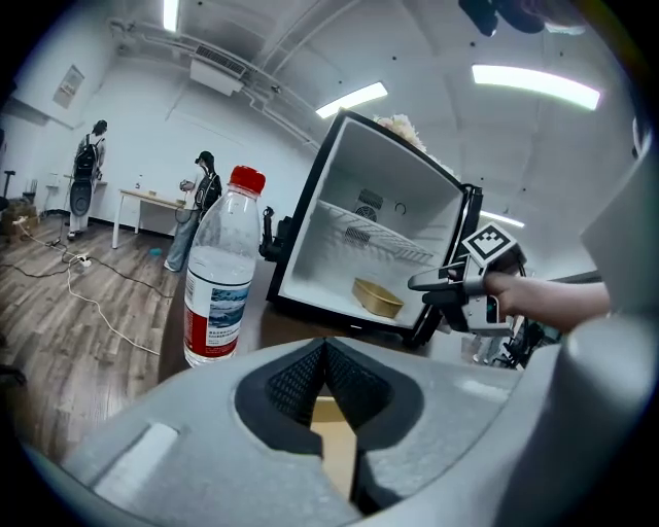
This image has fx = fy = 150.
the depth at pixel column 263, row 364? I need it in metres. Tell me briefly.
The camera is 0.068 m from pixel column 263, row 364.
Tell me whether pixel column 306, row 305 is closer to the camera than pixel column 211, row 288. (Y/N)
N
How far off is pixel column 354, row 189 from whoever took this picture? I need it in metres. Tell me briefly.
Estimated at 0.511 m.
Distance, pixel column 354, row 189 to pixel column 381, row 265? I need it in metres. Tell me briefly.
The distance is about 0.294 m.
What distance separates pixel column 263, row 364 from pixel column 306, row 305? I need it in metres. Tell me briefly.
That's roughly 0.272 m.
